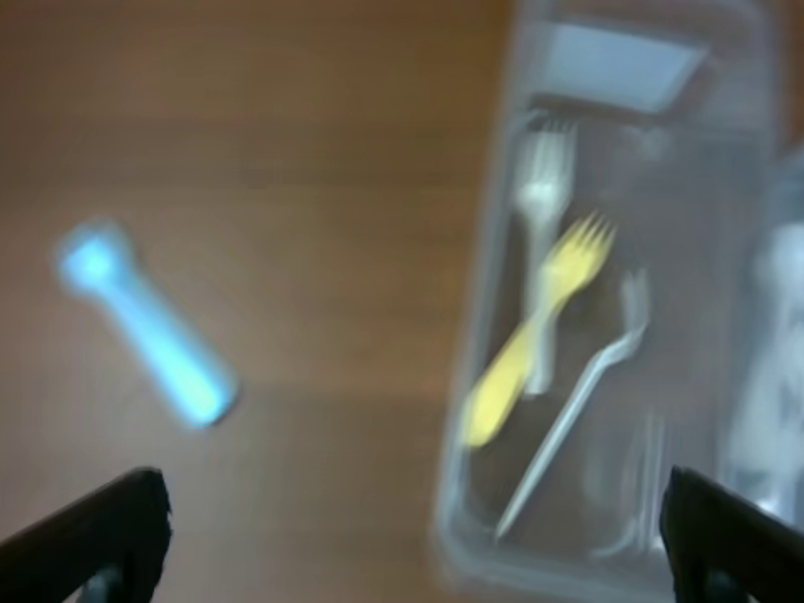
If an object sitting exactly at the photo's centre swapped places with the container @ (654, 69), which way would the container @ (654, 69) move, left or right? Answer in JSON.
=> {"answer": "left"}
Turning the picture 90 degrees anticlockwise into portrait, which half would hold the container @ (654, 69), the top or bottom? Answer in JSON.
=> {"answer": "top"}
